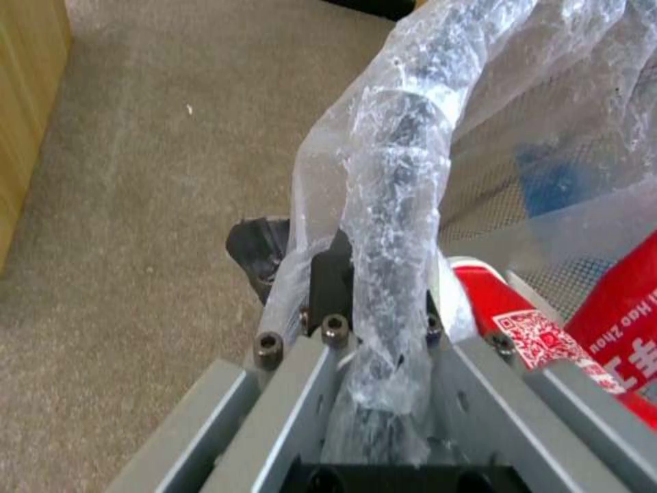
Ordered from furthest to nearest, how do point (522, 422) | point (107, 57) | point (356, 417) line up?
point (107, 57) → point (356, 417) → point (522, 422)

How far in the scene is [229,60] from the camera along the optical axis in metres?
0.683

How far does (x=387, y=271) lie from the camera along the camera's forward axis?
0.106m

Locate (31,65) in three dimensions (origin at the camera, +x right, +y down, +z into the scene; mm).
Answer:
(-359, -167, 401)

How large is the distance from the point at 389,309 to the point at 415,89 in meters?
0.056

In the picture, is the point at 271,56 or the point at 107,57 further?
the point at 271,56

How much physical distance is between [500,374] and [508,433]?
0.037 feet

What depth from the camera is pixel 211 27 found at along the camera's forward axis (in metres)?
0.720

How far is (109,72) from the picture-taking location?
1.857 ft

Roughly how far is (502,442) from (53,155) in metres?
0.580

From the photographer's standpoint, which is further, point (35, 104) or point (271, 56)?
point (271, 56)

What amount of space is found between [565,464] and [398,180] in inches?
2.67

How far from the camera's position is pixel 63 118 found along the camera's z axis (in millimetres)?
489

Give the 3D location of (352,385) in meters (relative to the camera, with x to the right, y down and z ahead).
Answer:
(0.007, 0.031, 0.101)

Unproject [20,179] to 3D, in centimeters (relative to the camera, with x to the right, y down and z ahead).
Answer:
(-36.5, -6.2, 39.3)

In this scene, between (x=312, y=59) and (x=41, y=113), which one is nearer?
(x=41, y=113)

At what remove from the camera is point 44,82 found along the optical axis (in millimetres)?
439

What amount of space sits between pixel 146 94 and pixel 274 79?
0.813ft

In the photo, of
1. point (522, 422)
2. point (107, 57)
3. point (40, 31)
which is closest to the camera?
point (522, 422)

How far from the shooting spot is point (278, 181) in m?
0.566

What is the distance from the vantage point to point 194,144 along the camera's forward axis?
548 mm

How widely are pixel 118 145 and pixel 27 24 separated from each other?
14.2 cm

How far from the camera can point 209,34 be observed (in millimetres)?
704
